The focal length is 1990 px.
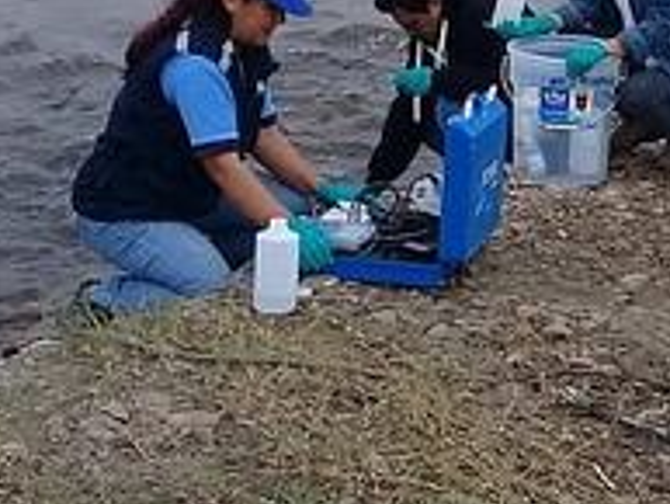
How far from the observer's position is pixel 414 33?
7.83 meters

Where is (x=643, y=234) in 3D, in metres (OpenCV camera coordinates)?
(1.16, -0.06, 7.39)

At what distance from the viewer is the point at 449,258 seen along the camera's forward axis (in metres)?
6.56

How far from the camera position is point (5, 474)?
502 centimetres

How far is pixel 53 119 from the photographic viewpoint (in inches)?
418

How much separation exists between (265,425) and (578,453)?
2.77 feet

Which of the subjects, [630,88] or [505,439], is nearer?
[505,439]

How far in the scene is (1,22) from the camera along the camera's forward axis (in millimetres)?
12611

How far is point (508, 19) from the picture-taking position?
7.91m

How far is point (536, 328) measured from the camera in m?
6.29

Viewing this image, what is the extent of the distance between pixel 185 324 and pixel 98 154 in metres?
1.08

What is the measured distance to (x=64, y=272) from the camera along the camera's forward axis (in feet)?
27.6

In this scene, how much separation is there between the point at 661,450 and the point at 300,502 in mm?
1136

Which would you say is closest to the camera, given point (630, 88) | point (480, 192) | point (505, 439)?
point (505, 439)

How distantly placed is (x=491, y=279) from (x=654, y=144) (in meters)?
1.90

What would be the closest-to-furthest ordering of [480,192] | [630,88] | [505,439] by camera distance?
[505,439], [480,192], [630,88]

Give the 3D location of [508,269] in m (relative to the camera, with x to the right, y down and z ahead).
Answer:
(0.60, 0.06, 6.89)

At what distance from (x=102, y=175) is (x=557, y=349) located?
5.76 ft

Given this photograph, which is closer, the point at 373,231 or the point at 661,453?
the point at 661,453

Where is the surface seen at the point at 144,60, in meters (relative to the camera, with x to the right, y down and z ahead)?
(-0.62, -0.63, 6.65)

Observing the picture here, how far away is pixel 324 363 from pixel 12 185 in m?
4.09

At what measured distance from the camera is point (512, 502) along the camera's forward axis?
4986 millimetres
